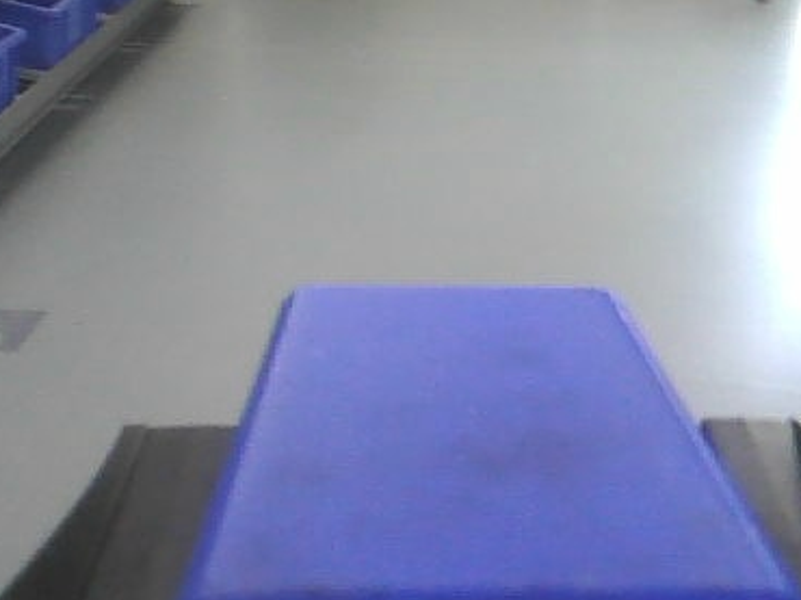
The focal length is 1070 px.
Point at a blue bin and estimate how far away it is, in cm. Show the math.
Position in the image: (477, 546)
Opposite edges: (206, 523), (754, 523)
Size in pixels = 754 - 206 = 548 px
Physical size ~ 4.1 cm
Depth = focal length * physical size / size in pixels = 1070 * 4.1 / 548 = 8.0 cm
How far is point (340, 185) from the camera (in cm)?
250.1
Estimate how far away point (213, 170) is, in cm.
255.8
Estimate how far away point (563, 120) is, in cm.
288.1
